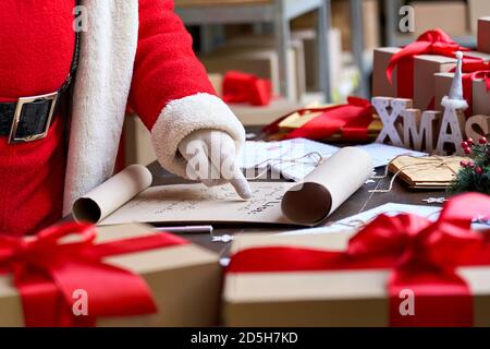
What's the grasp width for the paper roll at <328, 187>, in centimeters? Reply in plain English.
A gripper closing on the paper roll at <328, 187> needs an opening of about 5.9 centimeters.
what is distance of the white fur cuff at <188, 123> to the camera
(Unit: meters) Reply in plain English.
From the viewpoint of this photo, the white fur cuff at <188, 123> is 2.176 meters away.
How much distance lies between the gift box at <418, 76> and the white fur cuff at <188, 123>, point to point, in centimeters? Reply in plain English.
The direct distance between the gift box at <418, 76> and the white fur cuff at <188, 123> works out to 52.2 centimeters.
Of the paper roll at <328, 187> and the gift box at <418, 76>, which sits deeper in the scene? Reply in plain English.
From the camera's viewpoint, the farther of the paper roll at <328, 187> and the gift box at <418, 76> is the gift box.
